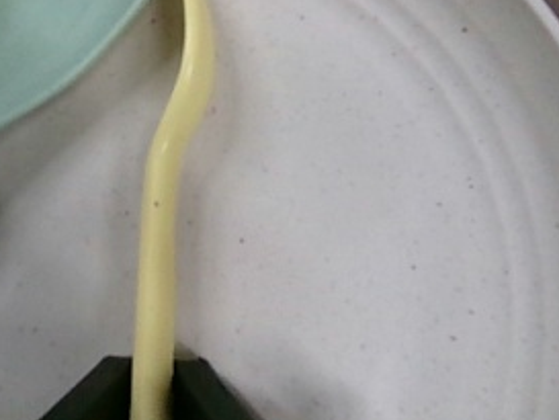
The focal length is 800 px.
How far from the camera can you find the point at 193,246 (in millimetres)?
167

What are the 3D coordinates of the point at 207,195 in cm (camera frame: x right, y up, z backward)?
(-1.5, 0.3, -16.9)

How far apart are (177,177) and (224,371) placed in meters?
0.04

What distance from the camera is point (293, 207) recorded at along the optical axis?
0.557 feet

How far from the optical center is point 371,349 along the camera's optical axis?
16.6cm

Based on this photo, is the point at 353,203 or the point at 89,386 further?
the point at 353,203

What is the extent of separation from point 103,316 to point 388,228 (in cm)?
6.2

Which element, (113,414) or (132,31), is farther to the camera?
(132,31)

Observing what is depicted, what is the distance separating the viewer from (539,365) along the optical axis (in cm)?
16.2

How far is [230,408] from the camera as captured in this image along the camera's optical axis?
134mm

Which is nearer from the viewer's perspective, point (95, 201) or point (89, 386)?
point (89, 386)

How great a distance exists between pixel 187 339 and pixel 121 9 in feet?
0.23

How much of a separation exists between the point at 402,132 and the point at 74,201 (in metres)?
0.07

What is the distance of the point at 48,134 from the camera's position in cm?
17.0

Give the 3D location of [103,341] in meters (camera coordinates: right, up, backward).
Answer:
(-0.036, -0.027, -0.163)

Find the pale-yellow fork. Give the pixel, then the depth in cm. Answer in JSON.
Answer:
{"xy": [160, 224], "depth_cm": 16.3}

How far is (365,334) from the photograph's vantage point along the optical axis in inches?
6.55

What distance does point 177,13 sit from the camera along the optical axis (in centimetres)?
17.5
